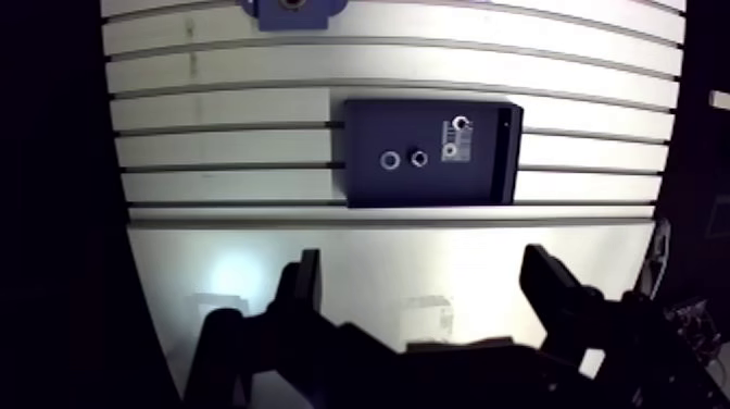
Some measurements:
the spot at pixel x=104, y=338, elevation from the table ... 9.3 cm
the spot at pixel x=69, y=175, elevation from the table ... 6.8 cm
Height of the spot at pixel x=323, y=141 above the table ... 0.0 cm
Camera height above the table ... 48.3 cm
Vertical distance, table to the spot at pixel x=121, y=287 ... 2.6 cm
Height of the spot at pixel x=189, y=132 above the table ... 0.0 cm
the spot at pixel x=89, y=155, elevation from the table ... 2.9 cm
